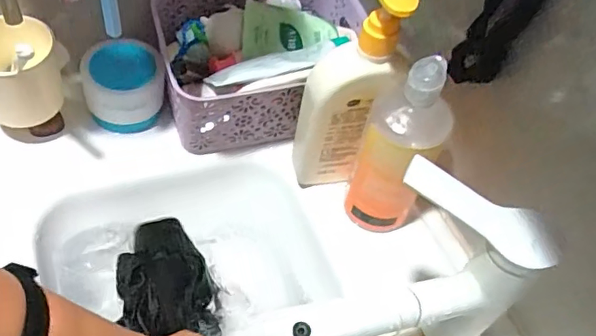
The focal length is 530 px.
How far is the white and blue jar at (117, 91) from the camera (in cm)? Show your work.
Edge pixels: (122, 38), (122, 133)
True size: about 10.7 cm
Size in pixels = 133 - 38 = 95 px
Distance from the camera = focal length * true size / size in pixels = 530 * 10.7 / 95 = 59.7 cm
